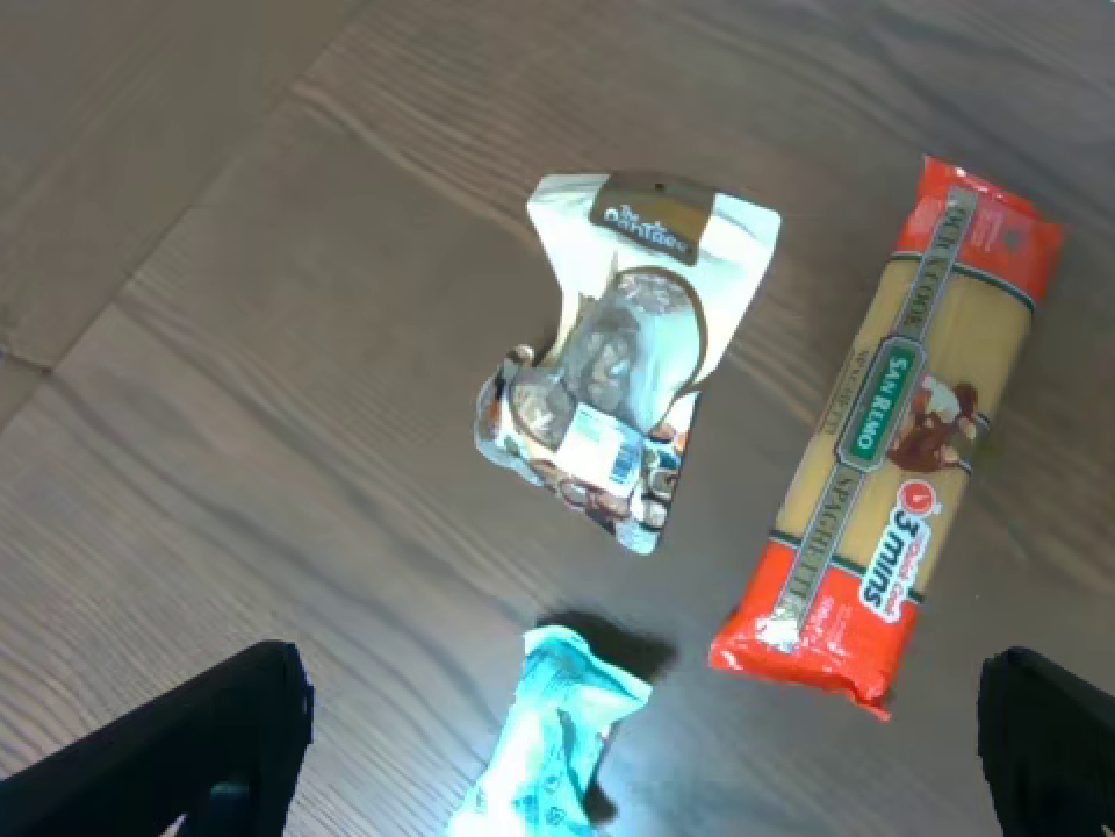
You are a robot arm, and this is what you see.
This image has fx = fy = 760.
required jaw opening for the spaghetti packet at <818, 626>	8.4 cm
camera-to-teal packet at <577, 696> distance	37.8 cm
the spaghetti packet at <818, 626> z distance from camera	39.0 cm
